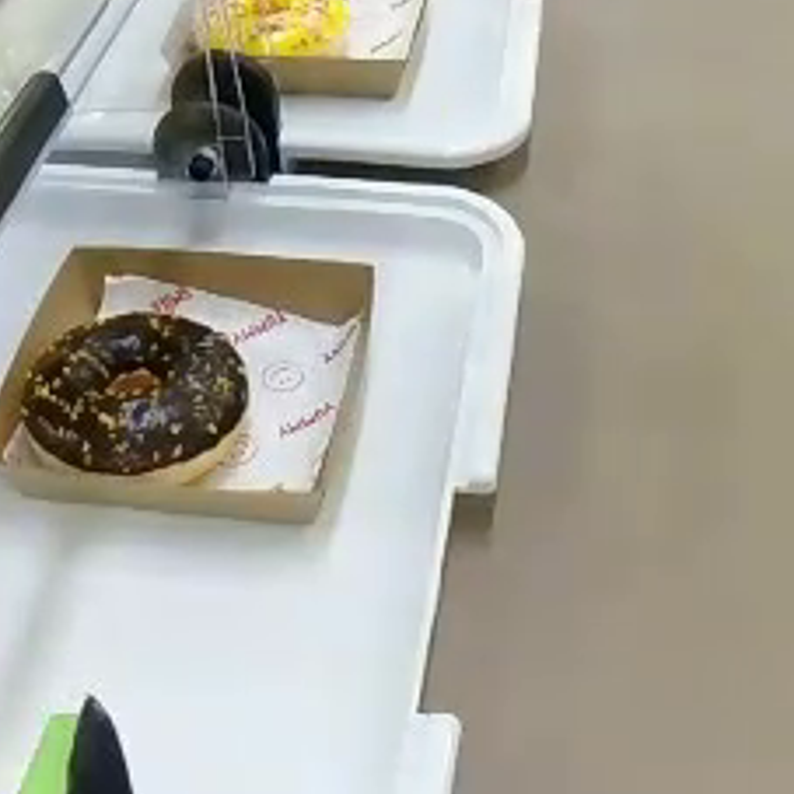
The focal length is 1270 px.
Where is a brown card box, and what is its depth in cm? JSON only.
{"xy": [306, 288], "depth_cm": 56.1}
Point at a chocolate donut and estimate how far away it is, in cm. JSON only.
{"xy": [134, 393], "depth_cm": 50.9}
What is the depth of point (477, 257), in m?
0.578
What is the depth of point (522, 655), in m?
0.450
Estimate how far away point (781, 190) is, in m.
0.637
